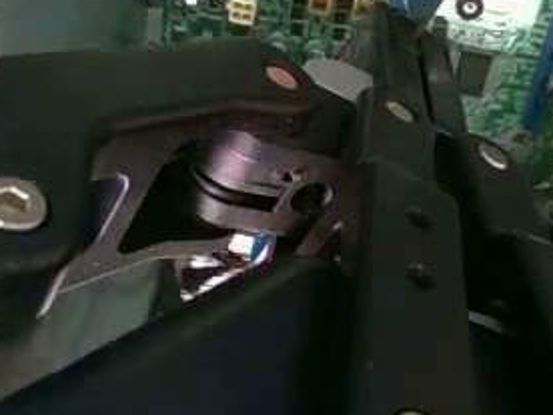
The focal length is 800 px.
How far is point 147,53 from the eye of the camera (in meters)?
0.107

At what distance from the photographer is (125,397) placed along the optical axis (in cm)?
6.8

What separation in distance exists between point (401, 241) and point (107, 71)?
42 mm

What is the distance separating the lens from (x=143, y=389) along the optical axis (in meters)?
0.070

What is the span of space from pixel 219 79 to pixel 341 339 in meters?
0.046

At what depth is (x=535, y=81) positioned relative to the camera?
323mm

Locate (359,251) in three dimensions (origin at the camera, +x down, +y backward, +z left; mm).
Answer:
(5, -87, -9)

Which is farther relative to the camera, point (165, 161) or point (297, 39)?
point (297, 39)

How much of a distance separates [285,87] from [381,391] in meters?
0.057

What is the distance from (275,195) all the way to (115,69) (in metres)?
0.030

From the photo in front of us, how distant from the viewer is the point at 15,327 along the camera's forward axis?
0.078 metres

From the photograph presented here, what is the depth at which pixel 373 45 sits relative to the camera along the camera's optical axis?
150mm

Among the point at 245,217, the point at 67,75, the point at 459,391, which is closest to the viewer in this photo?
the point at 459,391

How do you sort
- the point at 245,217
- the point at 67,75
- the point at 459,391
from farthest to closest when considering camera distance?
the point at 245,217 > the point at 67,75 > the point at 459,391

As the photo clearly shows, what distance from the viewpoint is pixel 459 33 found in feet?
1.049

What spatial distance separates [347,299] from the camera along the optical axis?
82mm

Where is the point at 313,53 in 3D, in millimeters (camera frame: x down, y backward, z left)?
(-65, -329, -16)

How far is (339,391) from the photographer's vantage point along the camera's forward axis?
0.071 metres

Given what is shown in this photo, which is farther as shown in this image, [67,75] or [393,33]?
[393,33]

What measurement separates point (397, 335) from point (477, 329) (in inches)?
0.94

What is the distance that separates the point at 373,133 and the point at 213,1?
225 millimetres

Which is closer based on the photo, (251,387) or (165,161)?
(251,387)

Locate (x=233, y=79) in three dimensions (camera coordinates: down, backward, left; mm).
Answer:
(-18, -111, 6)
